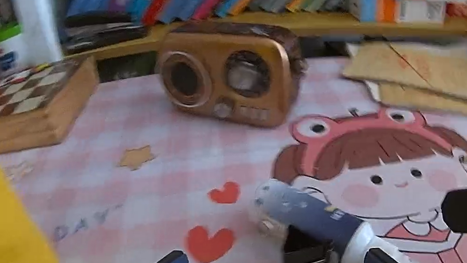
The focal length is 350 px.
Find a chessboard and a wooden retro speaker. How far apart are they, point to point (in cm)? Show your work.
Chessboard: at (25, 109), depth ≈ 29.7 cm
Wooden retro speaker: at (242, 74), depth ≈ 29.6 cm
Gap in the image plane ≈ 23.8 cm
Depth gap = 29.7 - 29.6 = 0.1 cm
Total distance = sqrt(gap in the image plane^2 + depth gap^2) = sqrt(23.8^2 + 0.1^2) = 23.8 cm
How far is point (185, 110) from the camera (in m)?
0.345
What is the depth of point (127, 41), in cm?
44.4
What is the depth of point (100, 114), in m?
0.366
